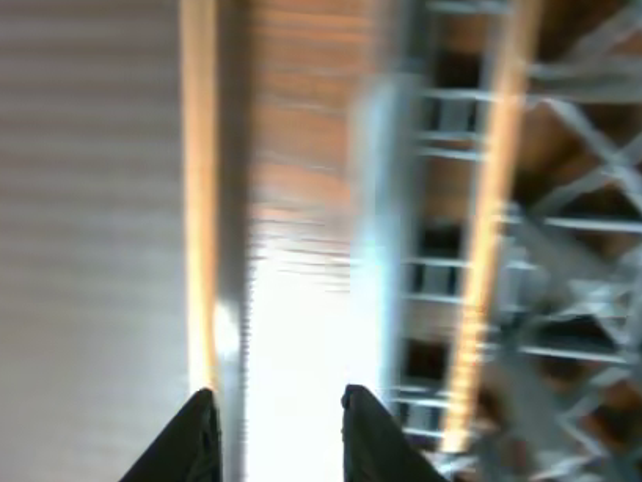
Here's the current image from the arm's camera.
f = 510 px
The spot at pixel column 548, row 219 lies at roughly 21 centimetres from the camera.
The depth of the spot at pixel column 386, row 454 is 7 centimetres.
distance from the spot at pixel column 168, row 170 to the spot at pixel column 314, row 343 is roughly 11 centimetres
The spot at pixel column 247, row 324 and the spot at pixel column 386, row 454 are 19 centimetres apart.
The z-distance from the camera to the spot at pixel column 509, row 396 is 21 centimetres.
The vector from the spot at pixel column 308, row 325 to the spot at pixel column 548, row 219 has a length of 11 centimetres.
